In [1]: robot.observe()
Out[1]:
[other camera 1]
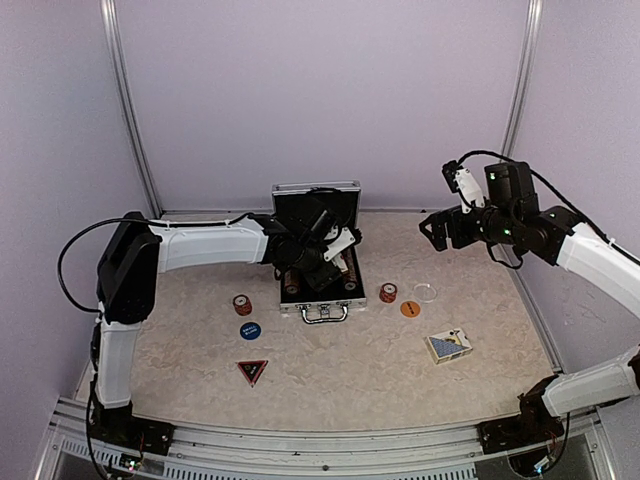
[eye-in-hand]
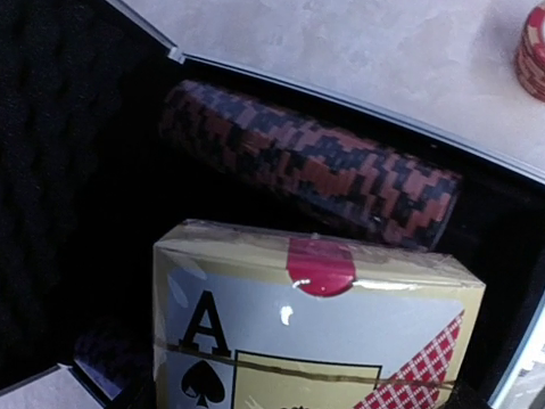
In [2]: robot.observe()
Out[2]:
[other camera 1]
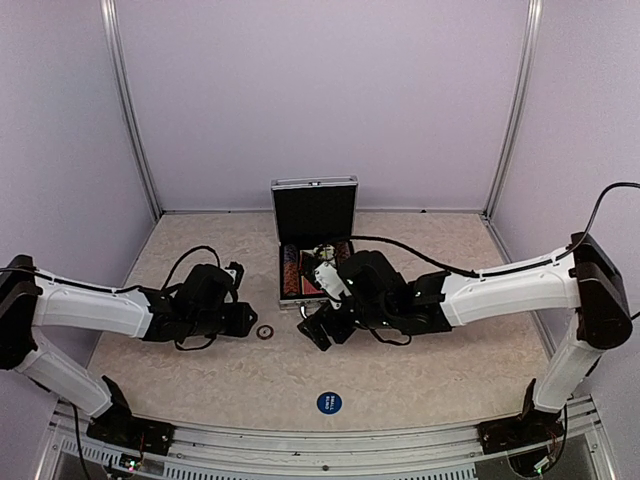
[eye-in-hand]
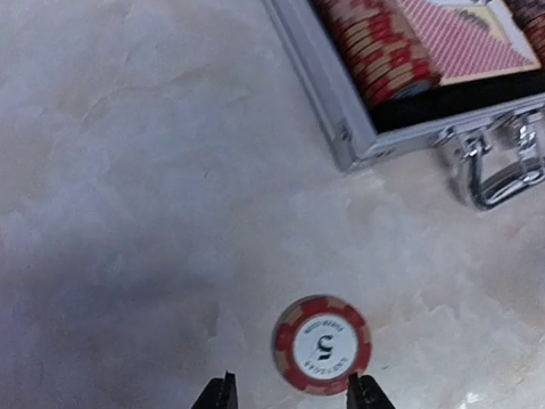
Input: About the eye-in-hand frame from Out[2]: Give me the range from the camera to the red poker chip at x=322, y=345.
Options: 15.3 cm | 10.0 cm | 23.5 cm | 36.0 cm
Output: 15.3 cm
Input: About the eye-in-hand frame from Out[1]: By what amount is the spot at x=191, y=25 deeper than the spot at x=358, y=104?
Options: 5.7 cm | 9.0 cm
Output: 9.0 cm
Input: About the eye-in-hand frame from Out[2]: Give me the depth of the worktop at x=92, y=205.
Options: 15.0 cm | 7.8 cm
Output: 15.0 cm
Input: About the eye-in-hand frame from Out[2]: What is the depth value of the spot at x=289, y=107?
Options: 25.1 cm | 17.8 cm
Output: 17.8 cm
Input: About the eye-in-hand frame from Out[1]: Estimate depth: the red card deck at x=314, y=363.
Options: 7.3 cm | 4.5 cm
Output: 7.3 cm
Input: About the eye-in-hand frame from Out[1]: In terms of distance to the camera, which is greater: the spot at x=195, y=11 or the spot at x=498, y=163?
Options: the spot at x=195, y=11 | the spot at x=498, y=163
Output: the spot at x=195, y=11
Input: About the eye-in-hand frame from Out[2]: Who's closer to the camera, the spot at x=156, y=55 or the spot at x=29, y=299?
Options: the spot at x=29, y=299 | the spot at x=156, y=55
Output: the spot at x=29, y=299
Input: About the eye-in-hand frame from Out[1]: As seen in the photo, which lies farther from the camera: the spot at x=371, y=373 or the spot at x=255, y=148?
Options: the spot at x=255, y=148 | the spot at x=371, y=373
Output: the spot at x=255, y=148
